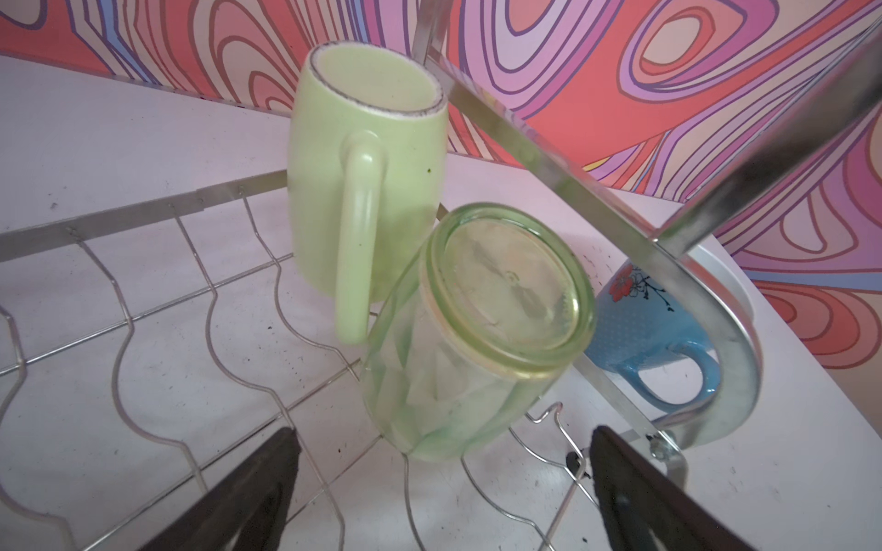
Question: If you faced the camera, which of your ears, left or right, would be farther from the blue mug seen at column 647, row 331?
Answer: Right.

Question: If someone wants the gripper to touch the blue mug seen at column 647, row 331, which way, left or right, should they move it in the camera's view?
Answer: Right.

